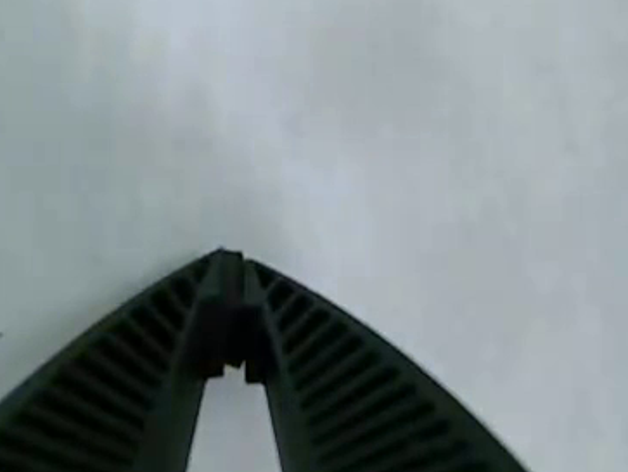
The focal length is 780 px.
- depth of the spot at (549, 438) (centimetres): 13.2
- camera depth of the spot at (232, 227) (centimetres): 12.8
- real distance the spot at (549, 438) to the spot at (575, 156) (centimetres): 4.6
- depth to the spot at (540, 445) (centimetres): 13.3
